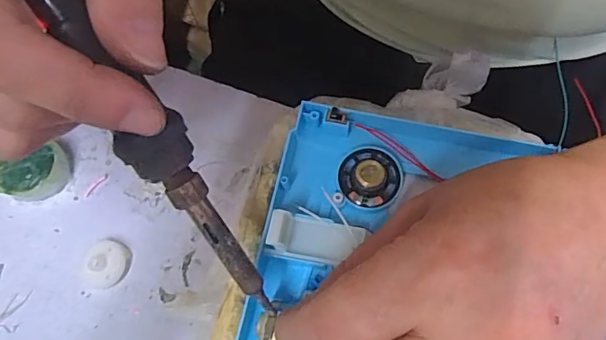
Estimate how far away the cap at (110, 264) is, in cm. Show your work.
Opposite edges: (108, 238), (107, 289)
Real span ≈ 2.5 cm
Span in the image = √((108 - 107)² + (289 - 238)²) = 51 px
Focal length ≈ 470 px
Depth = focal length × real span / span in the image = 470 × 2.5 / 51 = 23.0 cm
